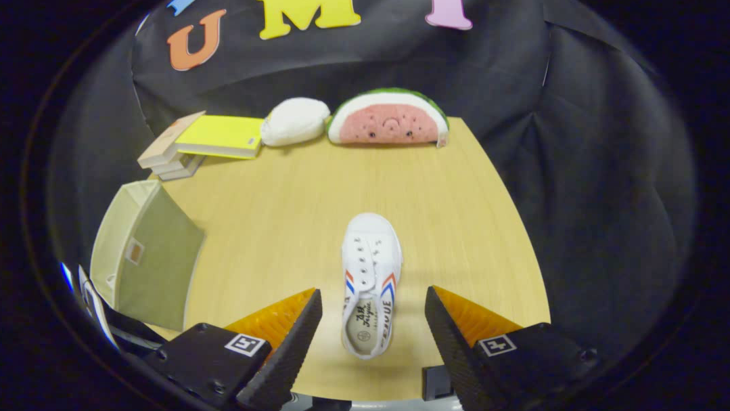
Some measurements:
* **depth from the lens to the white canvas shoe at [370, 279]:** 25 cm
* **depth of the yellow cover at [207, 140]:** 45 cm
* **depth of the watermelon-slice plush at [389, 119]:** 44 cm
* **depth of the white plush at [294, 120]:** 48 cm
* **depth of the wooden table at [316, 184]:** 44 cm
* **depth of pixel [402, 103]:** 43 cm
